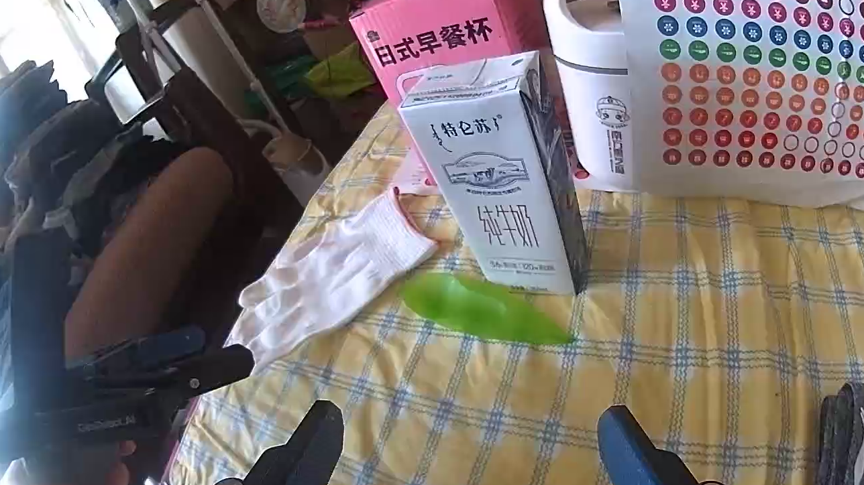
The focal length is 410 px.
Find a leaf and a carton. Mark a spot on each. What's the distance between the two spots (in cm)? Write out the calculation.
Leaf: pixel (480, 310), depth ≈ 23.8 cm
Carton: pixel (500, 172), depth ≈ 17.2 cm
Difference in the image plane ≈ 6.2 cm
Depth difference = 23.8 - 17.2 = 6.6 cm
Distance = sqrt(difference in the image plane^2 + depth difference^2) = sqrt(6.2^2 + 6.6^2) = 9.1 cm
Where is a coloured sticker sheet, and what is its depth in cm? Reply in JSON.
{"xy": [788, 65], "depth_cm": 14.3}
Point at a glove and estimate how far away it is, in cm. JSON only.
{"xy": [339, 274], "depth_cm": 29.7}
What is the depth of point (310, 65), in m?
1.233
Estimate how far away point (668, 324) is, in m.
0.197
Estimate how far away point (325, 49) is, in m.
1.111
